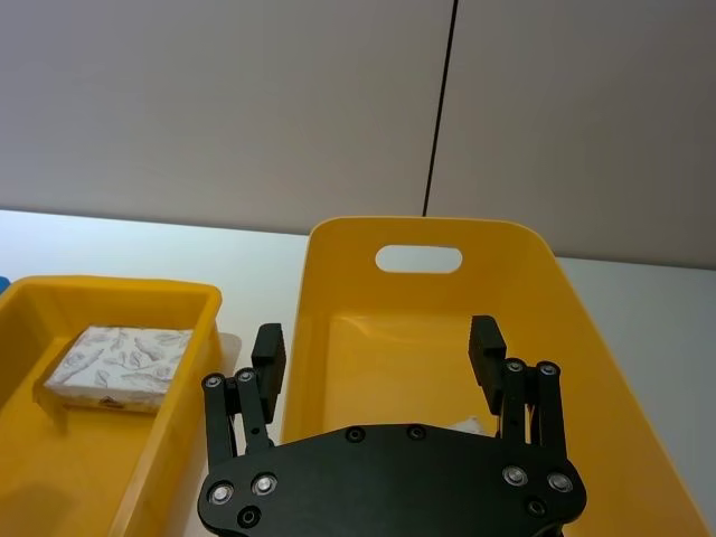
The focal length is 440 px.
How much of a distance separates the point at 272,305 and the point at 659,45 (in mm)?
434

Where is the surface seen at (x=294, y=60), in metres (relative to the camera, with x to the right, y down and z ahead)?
(-0.063, -0.201, 0.425)

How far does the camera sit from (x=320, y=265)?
39.9 centimetres

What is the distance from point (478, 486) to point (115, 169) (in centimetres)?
56.2

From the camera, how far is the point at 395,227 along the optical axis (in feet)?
1.25

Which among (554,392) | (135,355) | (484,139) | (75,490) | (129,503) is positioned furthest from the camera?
(484,139)

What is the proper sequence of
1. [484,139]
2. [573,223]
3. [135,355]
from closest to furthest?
[135,355] < [484,139] < [573,223]

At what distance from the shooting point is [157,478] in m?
0.27

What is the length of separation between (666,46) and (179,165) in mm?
506

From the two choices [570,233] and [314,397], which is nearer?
[314,397]

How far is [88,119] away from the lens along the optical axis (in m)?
0.49

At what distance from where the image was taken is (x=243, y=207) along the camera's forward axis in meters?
0.55

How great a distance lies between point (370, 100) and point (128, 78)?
25.3cm

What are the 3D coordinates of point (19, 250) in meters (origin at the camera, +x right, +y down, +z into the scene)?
(-0.397, -0.021, 0.508)

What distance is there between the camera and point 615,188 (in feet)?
1.57

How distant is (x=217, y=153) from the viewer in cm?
50.2

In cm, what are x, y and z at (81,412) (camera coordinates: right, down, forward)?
(-22.7, 11.7, 35.4)

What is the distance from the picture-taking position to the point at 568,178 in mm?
477

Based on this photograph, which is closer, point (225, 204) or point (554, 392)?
point (554, 392)

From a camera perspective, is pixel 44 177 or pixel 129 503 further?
pixel 44 177

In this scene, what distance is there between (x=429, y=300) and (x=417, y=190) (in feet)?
0.46

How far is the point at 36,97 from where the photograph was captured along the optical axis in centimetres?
47.3

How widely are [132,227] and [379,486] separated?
545 mm
